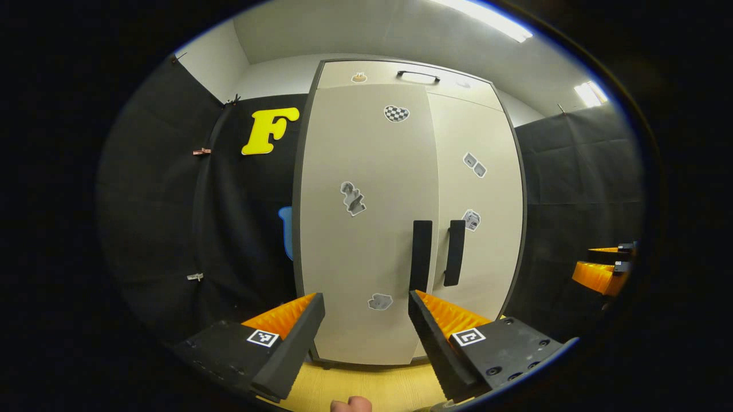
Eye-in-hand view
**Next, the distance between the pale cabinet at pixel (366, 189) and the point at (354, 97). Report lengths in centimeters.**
24cm

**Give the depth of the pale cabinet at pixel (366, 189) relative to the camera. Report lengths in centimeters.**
32cm

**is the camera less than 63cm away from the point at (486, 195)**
Yes

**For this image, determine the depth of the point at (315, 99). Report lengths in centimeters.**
34cm

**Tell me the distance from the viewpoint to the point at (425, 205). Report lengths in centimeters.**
31cm

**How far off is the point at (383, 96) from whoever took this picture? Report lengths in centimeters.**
32cm

